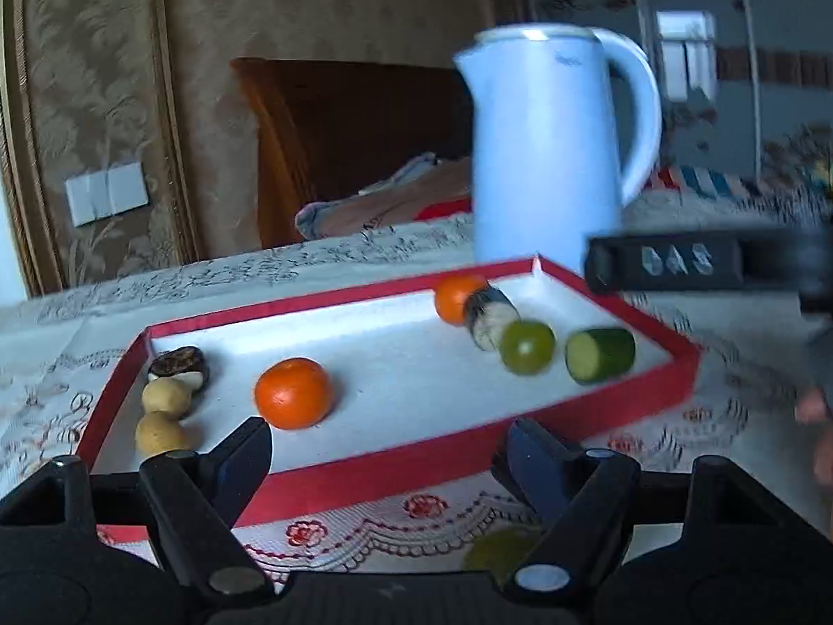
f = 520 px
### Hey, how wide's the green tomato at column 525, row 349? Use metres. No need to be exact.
It's about 0.03 metres across.

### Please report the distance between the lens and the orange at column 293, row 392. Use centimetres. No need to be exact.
27 centimetres from the camera.

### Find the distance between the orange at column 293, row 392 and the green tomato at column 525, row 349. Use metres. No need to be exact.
Somewhere around 0.13 metres.

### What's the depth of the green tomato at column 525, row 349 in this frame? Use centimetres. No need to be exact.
Its depth is about 30 centimetres.

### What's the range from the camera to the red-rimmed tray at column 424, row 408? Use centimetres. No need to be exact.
I'd say 29 centimetres.

